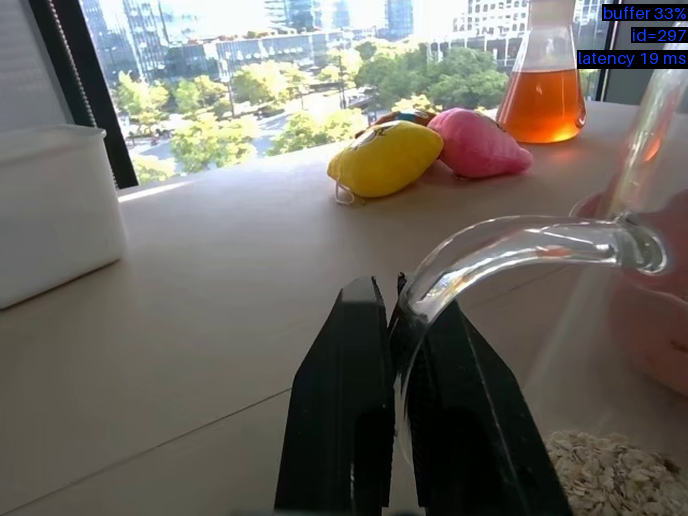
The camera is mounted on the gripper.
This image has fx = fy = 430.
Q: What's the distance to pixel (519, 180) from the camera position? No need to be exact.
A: Somewhere near 0.43m.
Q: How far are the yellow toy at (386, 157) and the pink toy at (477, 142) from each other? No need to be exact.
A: About 0.09m.
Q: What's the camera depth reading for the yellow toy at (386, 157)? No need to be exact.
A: Roughly 0.40m from the viewpoint.
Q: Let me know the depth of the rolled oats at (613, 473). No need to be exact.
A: 0.15m, roughly.
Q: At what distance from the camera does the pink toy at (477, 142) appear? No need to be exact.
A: About 0.40m from the camera.
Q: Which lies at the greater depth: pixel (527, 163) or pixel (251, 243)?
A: Farther: pixel (527, 163)
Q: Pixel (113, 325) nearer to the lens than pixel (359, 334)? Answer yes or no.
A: No.
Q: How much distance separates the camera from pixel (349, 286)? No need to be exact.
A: 0.09m or so.
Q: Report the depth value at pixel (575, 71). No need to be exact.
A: I'd estimate 0.49m.
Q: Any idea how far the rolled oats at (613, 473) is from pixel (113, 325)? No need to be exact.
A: Somewhere around 0.28m.
